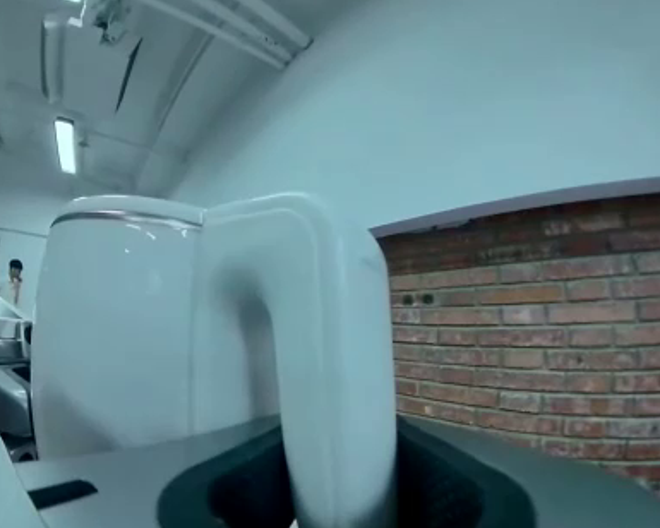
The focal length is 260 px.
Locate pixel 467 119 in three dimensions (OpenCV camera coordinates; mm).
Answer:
(379, -419, 638)

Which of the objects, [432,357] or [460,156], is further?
[432,357]

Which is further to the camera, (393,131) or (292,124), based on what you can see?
(292,124)

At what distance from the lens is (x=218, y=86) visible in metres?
2.038

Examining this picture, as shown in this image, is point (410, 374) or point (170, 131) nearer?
point (410, 374)

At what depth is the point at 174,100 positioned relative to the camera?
213.7 centimetres

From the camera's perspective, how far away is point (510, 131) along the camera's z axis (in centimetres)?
55.0

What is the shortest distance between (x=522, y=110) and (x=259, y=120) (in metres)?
1.510

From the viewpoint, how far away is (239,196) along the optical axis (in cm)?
155.8

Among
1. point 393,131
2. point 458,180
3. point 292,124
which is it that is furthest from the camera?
point 292,124

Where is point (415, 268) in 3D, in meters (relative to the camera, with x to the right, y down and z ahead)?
(0.280, 0.011, 0.818)

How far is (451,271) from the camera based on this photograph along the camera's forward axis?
0.733 metres

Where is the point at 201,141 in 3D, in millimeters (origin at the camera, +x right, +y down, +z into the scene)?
(-1387, -1343, 2574)

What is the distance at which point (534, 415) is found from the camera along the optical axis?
1.582ft

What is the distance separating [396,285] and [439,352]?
0.865 ft

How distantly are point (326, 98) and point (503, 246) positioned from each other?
99.7 centimetres

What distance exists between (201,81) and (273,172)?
1.557m

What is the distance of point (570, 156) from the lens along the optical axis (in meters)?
0.441

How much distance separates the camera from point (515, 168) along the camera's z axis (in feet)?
1.744

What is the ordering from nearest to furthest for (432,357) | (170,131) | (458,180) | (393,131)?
1. (458,180)
2. (432,357)
3. (393,131)
4. (170,131)

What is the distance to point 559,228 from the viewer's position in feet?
1.760

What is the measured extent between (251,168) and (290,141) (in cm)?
38.0

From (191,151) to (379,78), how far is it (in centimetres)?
273.0
